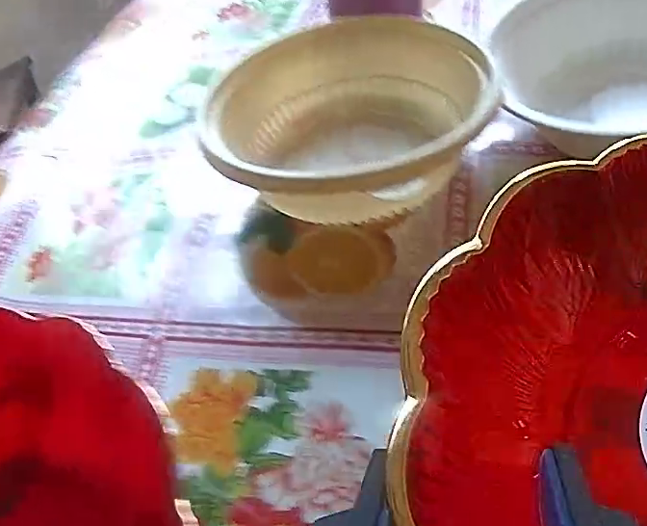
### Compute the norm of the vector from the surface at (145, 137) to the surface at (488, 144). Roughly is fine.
0.21 meters

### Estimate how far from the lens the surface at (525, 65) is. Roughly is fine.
0.30 meters

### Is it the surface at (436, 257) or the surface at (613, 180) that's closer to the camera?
the surface at (613, 180)

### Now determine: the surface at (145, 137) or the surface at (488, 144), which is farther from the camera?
the surface at (145, 137)

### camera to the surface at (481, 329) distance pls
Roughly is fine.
0.13 meters

